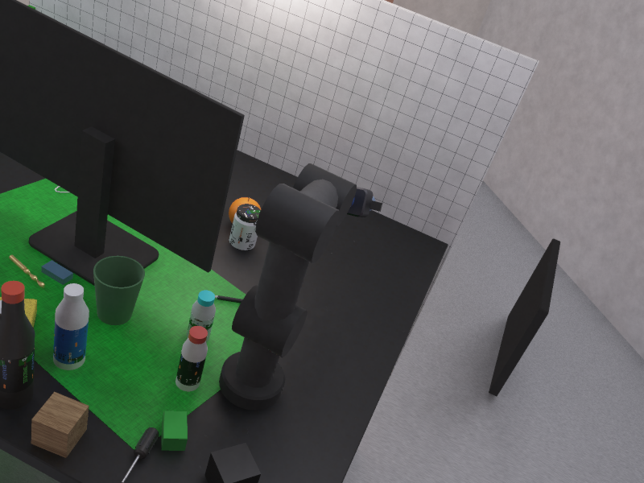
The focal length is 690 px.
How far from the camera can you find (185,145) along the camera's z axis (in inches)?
46.42

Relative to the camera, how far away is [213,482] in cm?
104.4

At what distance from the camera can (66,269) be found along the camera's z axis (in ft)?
4.370

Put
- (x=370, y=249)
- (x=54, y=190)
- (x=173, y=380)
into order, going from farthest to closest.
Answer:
(x=370, y=249), (x=54, y=190), (x=173, y=380)

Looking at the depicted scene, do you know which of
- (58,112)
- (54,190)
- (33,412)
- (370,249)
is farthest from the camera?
(370,249)

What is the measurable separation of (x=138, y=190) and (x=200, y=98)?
255 millimetres

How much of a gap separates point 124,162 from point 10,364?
42.3cm

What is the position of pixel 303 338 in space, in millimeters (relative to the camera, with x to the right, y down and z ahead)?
(-36, 195, 1375)

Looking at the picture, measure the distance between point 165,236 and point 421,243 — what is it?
2.369 feet

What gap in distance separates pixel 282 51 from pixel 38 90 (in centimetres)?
63.1

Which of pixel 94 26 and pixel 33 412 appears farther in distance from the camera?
pixel 94 26

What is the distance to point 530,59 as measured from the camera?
150.9 cm

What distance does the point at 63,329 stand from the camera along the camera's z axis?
3.630 feet

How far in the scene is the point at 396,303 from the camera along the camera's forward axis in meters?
1.540

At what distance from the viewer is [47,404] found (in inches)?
40.67

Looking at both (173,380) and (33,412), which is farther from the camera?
(173,380)

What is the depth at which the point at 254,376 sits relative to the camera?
46.32 inches

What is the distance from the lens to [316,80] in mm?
1709

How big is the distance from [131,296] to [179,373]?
0.560ft

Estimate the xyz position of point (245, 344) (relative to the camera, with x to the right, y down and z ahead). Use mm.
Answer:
(-130, 174, 1160)

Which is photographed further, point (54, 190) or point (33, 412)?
point (54, 190)

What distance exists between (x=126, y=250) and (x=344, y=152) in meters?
0.634

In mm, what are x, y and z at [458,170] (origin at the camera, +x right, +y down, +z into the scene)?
(336, -175, 1686)
